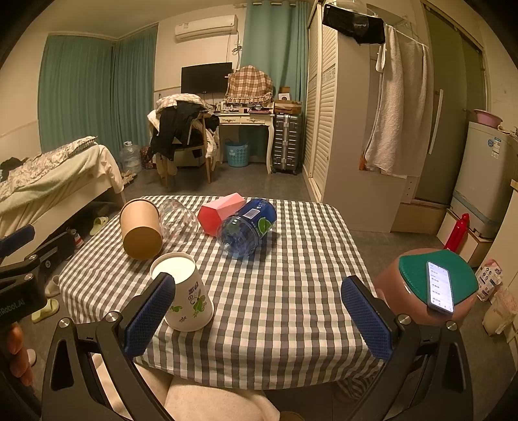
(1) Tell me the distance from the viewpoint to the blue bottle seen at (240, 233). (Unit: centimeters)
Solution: 31.4 centimeters.
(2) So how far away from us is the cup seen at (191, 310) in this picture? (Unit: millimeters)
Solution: 196 millimeters.
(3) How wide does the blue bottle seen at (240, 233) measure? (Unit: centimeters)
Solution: 5.9 centimeters.
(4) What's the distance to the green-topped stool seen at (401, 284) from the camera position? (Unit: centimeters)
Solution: 34.1 centimeters.
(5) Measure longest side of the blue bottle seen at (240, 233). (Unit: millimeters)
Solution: 118 millimeters.
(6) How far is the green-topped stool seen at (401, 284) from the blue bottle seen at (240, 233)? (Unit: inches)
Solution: 14.5 inches.
